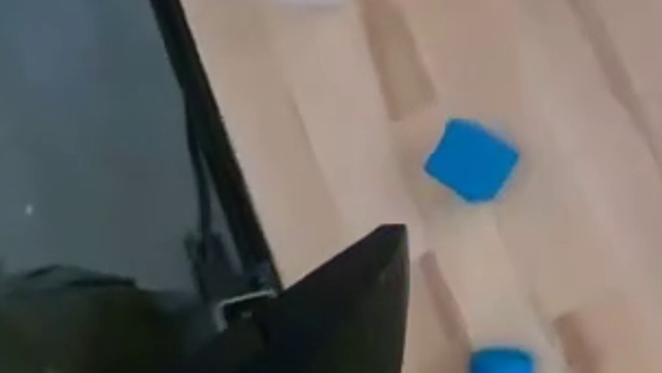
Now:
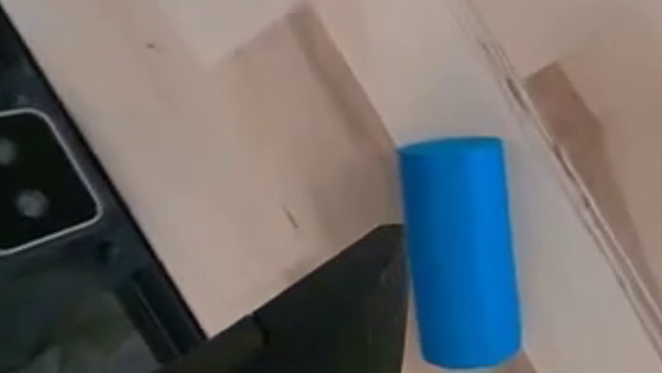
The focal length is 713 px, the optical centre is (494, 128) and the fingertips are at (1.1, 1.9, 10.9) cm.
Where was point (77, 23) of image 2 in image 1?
[300, 241]
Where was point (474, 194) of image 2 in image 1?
out of view
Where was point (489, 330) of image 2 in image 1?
out of view
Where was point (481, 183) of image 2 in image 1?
out of view
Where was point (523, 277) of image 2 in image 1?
out of view
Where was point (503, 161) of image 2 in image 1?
[532, 366]
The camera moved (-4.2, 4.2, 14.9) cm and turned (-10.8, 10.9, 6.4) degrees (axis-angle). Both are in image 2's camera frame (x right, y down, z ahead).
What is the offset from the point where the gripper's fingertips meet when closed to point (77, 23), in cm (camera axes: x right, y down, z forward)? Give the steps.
In image 1: (300, 241)
Lens distortion: small
With the camera's turn undone = (300, 241) rotated by (10.8, -10.9, -6.4) degrees = (156, 139)
Disparity in y = 139 - 23 = 116 px
Pixels from centre = 139 - 128 = 11 px
Depth = (focal length * move down - pixels from centre * move ahead) / disparity = (713 * 4.2 - 11 * 14.9) / 116 = (2994.6 - 163.9) / 116 = 2830.7 / 116 = 24.4 cm
Right of the camera ≈ -14.4 cm
Down from the camera ≈ -3.7 cm
Offset = (right, down, depth) - fingertips = (-14.4, -3.7, 24.4) - (1.1, 1.9, 10.9) = (-15.5, -5.6, 13.5) cm
Between the fingers? no
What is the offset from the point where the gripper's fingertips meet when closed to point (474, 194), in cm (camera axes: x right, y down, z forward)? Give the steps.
In image 1: out of view, so can't triangulate
Depth ≈ 19.5 cm
Right of the camera = (x - centre x) * depth / focal length = (474 - 494) * 19.5 / 713 = -0.5 cm
Down from the camera = (y - centre y) * depth / focal length = (194 - 128) * 19.5 / 713 = 1.8 cm
Offset = (right, down, depth) - fingertips = (-0.5, 1.8, 19.5) - (1.1, 1.9, 10.9) = (-1.6, -0.1, 8.6) cm
Between the fingers? no
